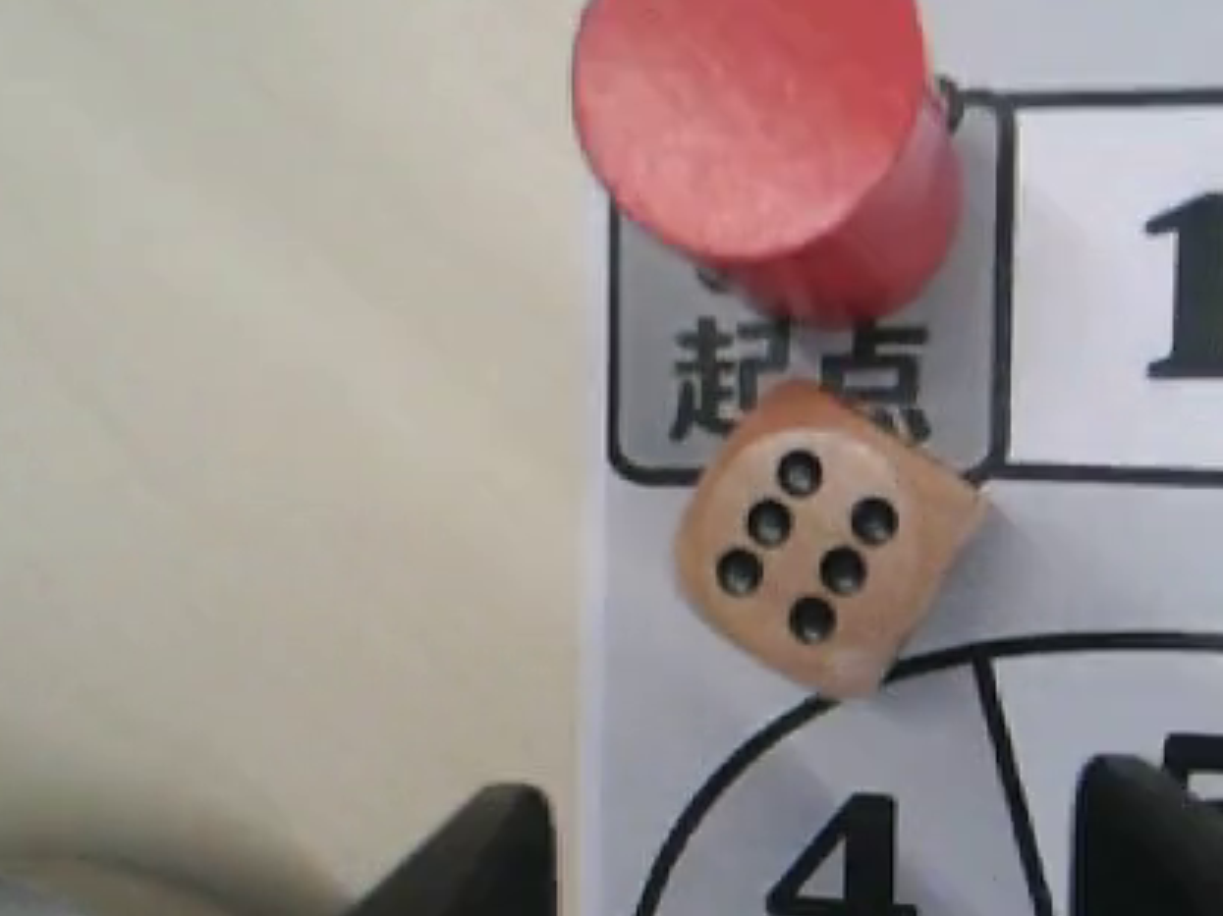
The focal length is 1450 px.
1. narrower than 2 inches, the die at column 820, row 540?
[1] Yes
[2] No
1
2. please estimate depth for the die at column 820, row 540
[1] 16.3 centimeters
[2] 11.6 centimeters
1
